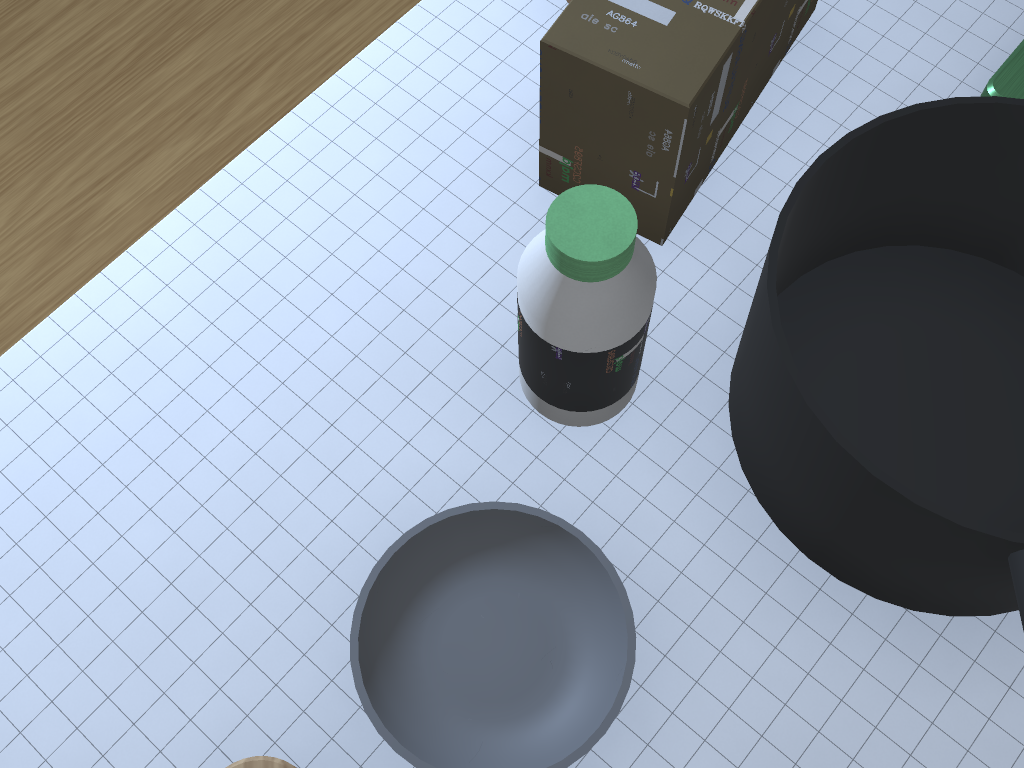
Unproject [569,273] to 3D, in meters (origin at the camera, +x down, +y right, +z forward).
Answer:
(-0.036, 0.019, 0.361)

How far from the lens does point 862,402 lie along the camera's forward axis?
44.6 cm

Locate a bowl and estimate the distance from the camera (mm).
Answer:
[492,640], 407 mm

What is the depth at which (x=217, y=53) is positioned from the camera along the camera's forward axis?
1.591 m

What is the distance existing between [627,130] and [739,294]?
0.091 meters

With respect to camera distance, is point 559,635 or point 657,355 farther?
point 657,355

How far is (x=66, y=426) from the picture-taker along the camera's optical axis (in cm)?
45.1

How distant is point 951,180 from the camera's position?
437mm

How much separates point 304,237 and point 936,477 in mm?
285

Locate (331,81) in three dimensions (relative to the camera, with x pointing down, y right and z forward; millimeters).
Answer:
(-145, -87, 527)

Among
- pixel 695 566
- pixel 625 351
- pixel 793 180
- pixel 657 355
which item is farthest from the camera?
pixel 793 180

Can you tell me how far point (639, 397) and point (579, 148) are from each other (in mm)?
107

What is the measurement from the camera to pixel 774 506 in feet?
1.375

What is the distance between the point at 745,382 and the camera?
0.410 m

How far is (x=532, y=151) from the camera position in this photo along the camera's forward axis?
507 millimetres

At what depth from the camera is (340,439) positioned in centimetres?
44.7

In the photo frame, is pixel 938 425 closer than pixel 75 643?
No

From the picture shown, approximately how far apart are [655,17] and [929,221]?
0.147 m
